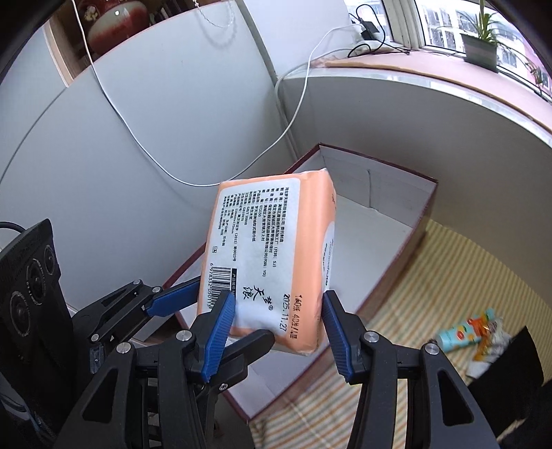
The straight-line distance between the pack at column 272, row 262 and the point at column 199, row 370 is 71 millimetres.
In this image, the depth of the box at column 396, row 221 is roughly 290 millimetres.
Of the pack at column 272, row 262 and the striped cloth at column 431, row 276, the more remote from the camera is the striped cloth.
From where the picture was taken, the point at column 450, row 235 is about 240 millimetres away.
The distance separating the striped cloth at column 431, row 276 and the box at column 396, row 221 is roughly 104 millimetres.
The point at column 188, row 174 is more remote from the camera than the point at column 199, row 370 by 273 millimetres.
